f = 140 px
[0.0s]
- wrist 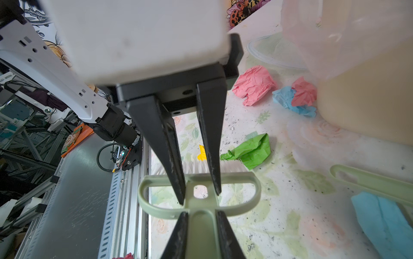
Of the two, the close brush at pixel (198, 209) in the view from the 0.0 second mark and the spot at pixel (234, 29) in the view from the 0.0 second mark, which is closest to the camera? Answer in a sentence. I'd say the close brush at pixel (198, 209) in the view from the 0.0 second mark.
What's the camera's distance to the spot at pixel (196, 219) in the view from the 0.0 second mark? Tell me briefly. 8.2 cm from the camera.
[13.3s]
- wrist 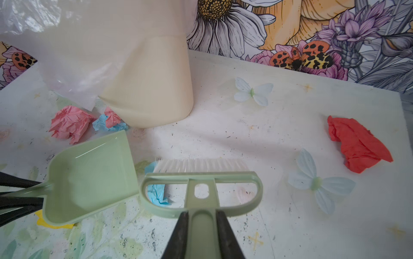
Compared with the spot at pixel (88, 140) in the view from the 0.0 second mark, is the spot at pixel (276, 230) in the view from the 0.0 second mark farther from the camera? no
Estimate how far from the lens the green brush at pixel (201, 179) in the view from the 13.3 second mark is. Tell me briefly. Approximately 11.6 cm.
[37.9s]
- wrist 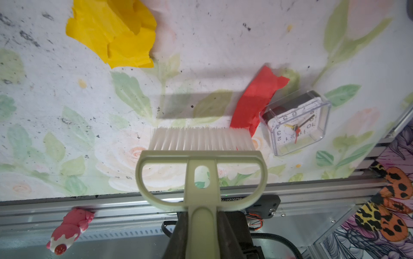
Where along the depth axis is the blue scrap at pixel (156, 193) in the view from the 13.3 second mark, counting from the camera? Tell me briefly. Maybe 27.4 cm.
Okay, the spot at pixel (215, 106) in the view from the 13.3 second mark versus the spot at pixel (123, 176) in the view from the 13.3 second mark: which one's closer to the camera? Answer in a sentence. The spot at pixel (123, 176) in the view from the 13.3 second mark sits closer.
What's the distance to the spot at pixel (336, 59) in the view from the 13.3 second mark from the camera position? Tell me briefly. Roughly 37.3 cm from the viewpoint.
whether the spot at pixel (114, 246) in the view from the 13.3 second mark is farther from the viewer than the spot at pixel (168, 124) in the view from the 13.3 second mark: no
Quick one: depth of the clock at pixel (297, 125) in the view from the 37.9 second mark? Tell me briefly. 15.4 cm, roughly.
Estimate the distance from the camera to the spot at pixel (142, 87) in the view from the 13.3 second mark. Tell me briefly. Close to 24.5 cm.
